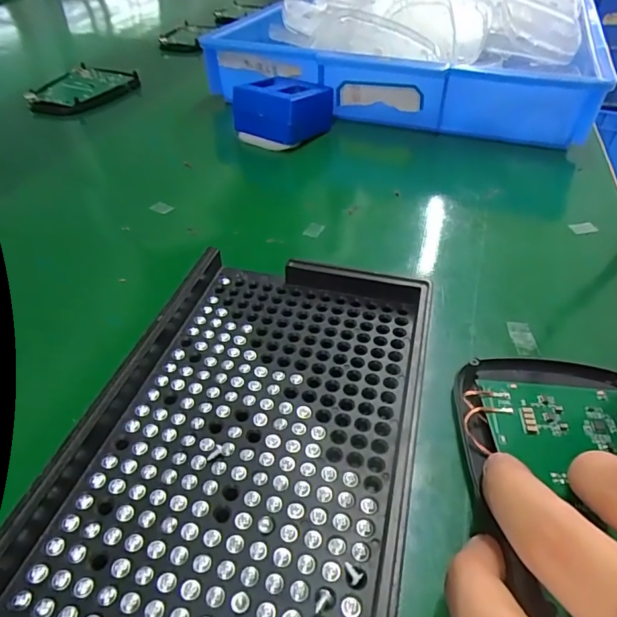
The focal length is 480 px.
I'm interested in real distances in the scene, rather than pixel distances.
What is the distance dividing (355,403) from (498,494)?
0.153 ft

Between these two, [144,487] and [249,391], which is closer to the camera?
[144,487]

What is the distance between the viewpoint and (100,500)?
125mm

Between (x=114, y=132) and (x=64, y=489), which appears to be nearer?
(x=64, y=489)

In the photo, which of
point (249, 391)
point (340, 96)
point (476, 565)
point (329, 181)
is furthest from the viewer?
point (329, 181)

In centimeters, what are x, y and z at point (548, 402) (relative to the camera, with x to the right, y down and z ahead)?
(7.9, 3.1, 15.7)

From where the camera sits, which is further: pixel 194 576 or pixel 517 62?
pixel 517 62

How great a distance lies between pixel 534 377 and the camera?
0.175 meters

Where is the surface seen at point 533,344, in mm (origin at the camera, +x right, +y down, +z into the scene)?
(88, 14, 186)

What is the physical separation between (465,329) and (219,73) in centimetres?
29.2

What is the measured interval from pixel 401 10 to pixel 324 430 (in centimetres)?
36.2

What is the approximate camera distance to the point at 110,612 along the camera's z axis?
0.105 metres

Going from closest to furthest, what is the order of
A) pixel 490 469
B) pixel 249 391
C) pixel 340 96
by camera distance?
pixel 490 469, pixel 249 391, pixel 340 96

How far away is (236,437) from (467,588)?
2.74 inches

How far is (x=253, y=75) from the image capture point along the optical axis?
0.360 meters

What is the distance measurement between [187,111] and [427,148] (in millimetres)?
193

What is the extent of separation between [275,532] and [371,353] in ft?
0.219

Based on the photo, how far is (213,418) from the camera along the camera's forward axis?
0.144 metres

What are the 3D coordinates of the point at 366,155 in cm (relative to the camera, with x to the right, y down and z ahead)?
(4.5, -11.8, 36.8)

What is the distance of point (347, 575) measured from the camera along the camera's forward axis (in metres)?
0.111

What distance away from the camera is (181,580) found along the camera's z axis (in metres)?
0.110

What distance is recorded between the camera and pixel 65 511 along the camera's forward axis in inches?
4.80

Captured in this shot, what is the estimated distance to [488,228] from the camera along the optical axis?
24.9cm
